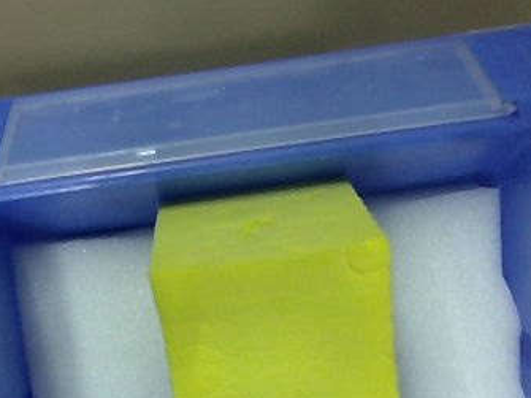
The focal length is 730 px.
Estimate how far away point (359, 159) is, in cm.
21.8
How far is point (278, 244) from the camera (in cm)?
19.4
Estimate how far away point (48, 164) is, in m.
0.22
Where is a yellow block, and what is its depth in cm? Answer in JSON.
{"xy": [270, 283], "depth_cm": 19.0}
